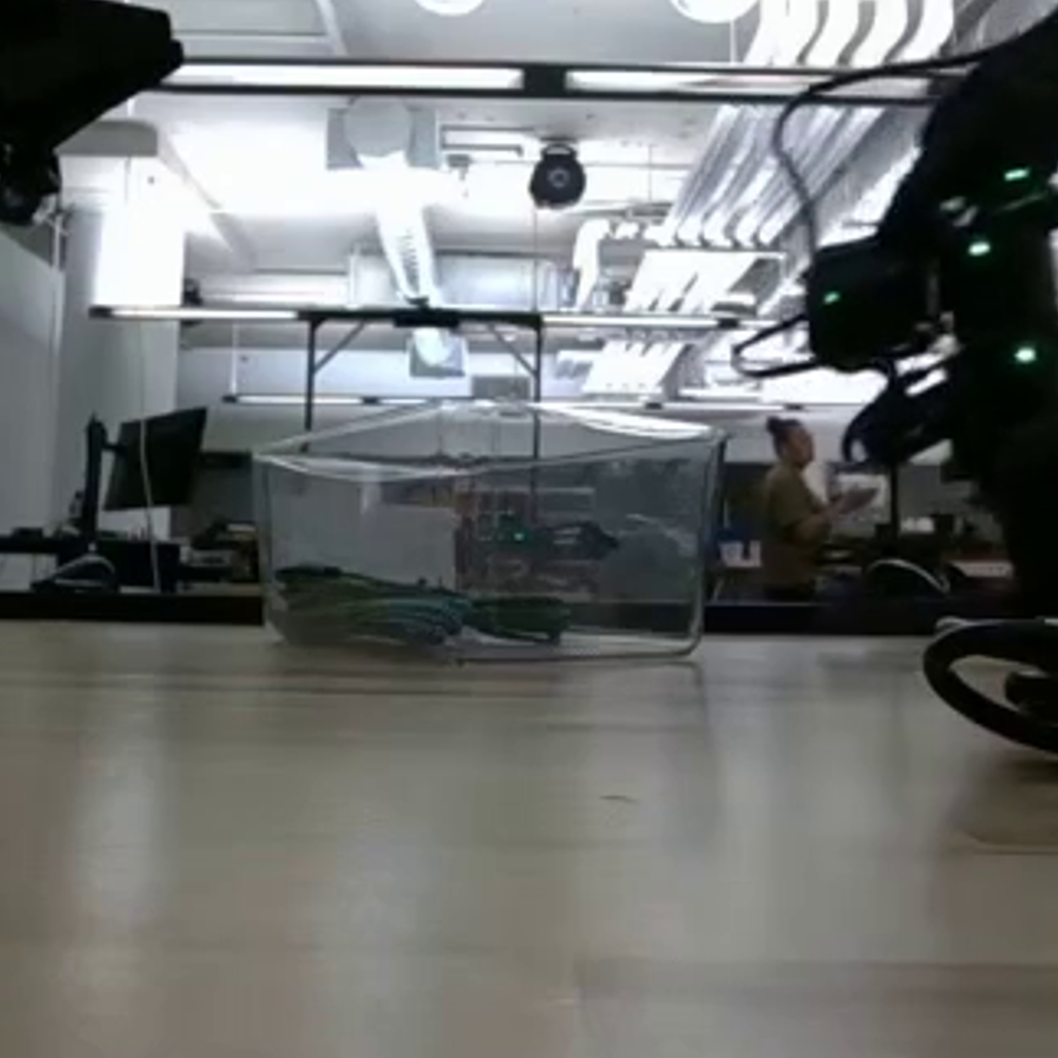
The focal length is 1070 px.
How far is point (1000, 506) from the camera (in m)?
0.555
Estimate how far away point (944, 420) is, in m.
0.546
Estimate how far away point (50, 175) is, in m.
0.523
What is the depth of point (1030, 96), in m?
0.543
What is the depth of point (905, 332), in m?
0.603
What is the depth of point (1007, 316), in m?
0.554
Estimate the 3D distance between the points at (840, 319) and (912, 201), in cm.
7.6
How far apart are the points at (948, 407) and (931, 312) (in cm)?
7.4
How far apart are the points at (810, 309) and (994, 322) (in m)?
0.105
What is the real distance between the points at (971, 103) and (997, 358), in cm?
13.5
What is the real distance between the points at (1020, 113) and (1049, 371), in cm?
13.3
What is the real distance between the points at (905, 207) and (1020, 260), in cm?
6.6
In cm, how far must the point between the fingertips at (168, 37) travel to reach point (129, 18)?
2.2
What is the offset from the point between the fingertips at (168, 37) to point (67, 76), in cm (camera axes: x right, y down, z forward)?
-3.4, 2.7, -2.6
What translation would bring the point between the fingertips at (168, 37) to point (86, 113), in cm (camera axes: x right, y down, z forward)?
-4.0, 2.9, 1.2
